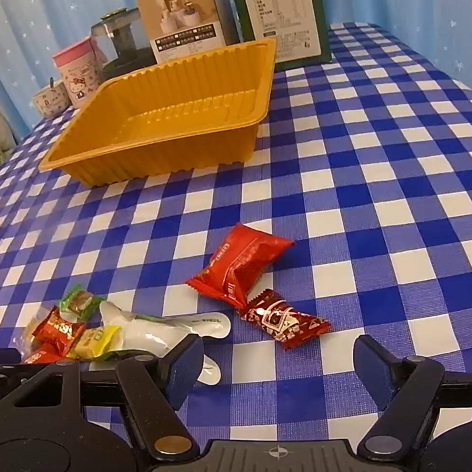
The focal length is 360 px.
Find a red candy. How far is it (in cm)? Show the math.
Position in the image: (237, 264)
Endpoints: (213, 297), (262, 232)
Size in pixels = sqrt((262 - 213)^2 + (297 - 232)^2) = 81 px
Real size: about 5.5 cm
Depth = focal length * real size / size in pixels = 360 * 5.5 / 81 = 24.4 cm
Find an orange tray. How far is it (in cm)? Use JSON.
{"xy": [194, 111], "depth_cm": 44.6}
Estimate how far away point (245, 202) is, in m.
0.312
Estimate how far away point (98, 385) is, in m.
0.077
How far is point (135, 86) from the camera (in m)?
0.449
